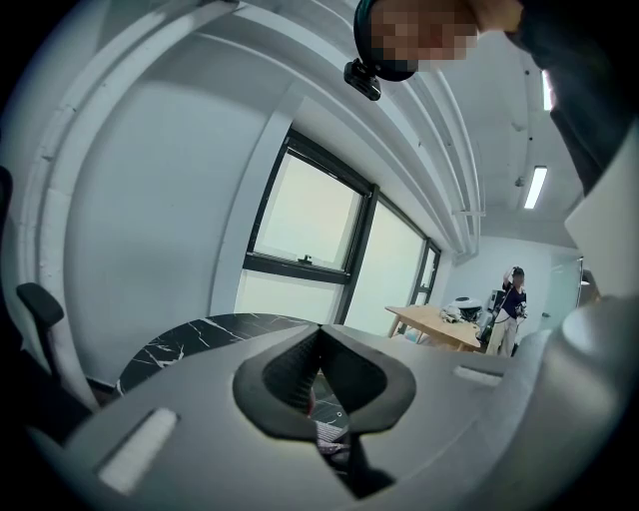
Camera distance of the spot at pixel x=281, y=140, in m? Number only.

0.545

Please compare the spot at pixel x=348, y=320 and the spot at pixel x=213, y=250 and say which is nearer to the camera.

spot at pixel x=213, y=250

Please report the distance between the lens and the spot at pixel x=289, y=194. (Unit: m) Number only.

0.973

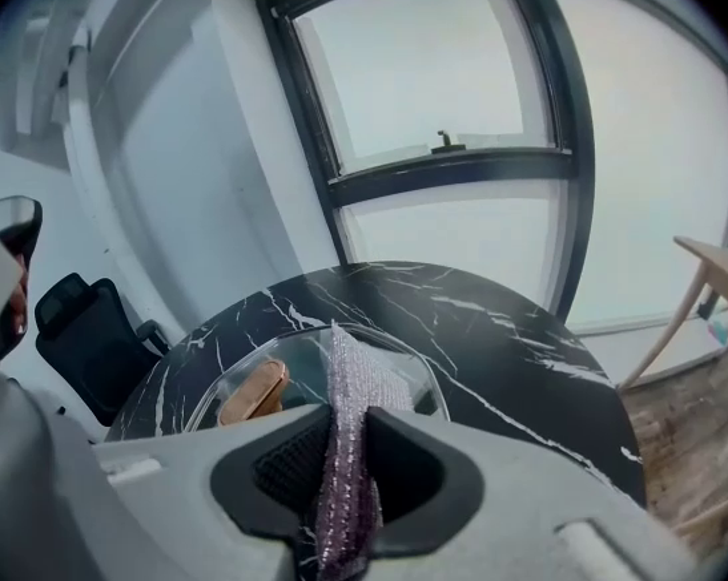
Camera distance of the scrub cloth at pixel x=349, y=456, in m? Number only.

0.083

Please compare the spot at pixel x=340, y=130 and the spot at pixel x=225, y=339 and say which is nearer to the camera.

spot at pixel x=225, y=339

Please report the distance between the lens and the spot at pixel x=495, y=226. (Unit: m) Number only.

0.685

